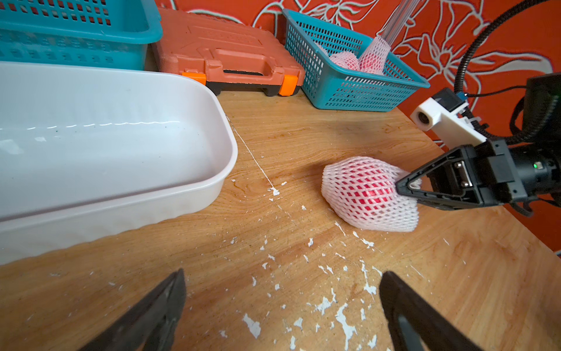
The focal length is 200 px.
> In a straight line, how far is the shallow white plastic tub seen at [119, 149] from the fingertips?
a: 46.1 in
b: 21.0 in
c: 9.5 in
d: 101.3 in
c
